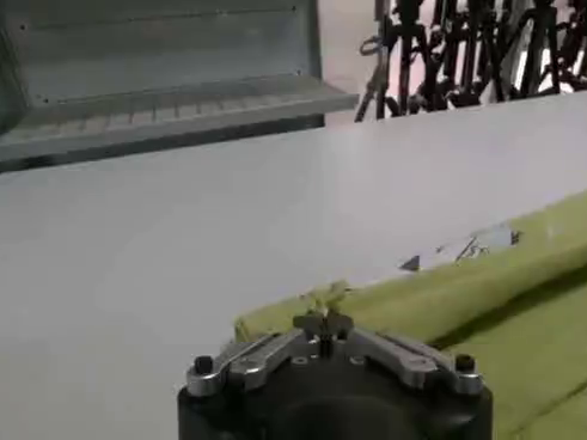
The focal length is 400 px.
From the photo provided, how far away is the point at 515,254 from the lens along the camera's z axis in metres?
0.288

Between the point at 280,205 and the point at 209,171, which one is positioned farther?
the point at 209,171

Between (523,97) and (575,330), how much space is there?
4.871 feet

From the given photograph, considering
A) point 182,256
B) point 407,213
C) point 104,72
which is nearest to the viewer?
point 182,256

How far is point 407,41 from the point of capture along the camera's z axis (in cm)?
118.7

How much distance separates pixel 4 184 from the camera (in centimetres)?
50.7

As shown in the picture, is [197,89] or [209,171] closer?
[209,171]

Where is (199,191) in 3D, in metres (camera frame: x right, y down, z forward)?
(-0.108, -0.032, 0.453)

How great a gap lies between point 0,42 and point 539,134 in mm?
1307

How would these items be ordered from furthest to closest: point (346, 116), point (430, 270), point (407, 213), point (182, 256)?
1. point (346, 116)
2. point (407, 213)
3. point (182, 256)
4. point (430, 270)

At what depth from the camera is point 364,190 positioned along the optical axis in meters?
0.427

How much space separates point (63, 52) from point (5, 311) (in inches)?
43.54

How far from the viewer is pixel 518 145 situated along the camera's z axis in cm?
52.2

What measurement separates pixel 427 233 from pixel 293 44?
114.9 centimetres

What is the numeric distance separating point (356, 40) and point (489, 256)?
4.206ft

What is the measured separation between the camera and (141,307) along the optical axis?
283mm

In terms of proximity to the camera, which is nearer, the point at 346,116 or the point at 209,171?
the point at 209,171

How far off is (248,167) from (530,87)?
1.369 metres

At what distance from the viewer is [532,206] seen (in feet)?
1.233

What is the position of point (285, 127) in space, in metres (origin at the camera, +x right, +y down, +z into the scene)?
(-0.029, -0.328, 1.403)

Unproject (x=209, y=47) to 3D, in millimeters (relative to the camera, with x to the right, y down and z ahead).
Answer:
(-263, -543, 1247)

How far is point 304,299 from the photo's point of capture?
0.861 ft

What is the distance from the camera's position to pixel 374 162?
49.8cm
